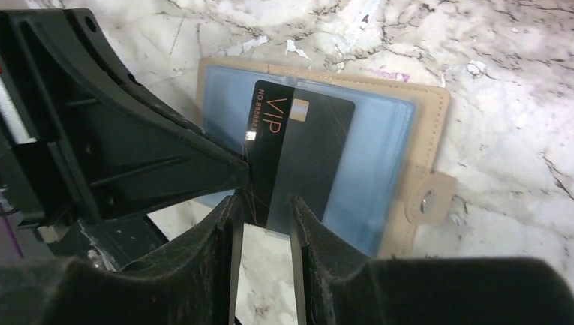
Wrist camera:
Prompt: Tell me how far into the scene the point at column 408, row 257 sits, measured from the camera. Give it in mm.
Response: 176 millimeters

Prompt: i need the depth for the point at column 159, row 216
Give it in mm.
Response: 261 millimeters

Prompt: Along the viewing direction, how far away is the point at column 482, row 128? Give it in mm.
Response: 157 millimeters

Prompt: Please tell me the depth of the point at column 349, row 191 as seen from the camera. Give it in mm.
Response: 178 millimeters

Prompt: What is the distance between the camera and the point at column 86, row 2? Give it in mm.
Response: 287 millimeters

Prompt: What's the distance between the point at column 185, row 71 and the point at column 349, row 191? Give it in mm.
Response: 149 millimeters

